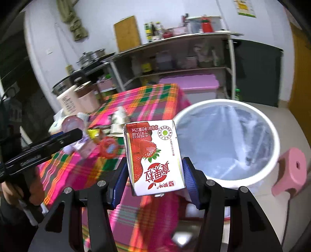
Prompt: Which one is closer to the lens, the strawberry milk carton located at (154, 157) or pixel (83, 84), in this image?
Response: The strawberry milk carton located at (154, 157).

Prompt: Estimate depth: pixel (234, 132). Roughly is fine.
Response: ~288 millimeters.

Prompt: What is the range offset of pixel (135, 77) behind pixel (240, 111)? Roughly is fine.
Response: ~986 millimeters.

Prompt: Depth to pixel (238, 58), please. Roughly is fine.
Response: ~766 millimeters.

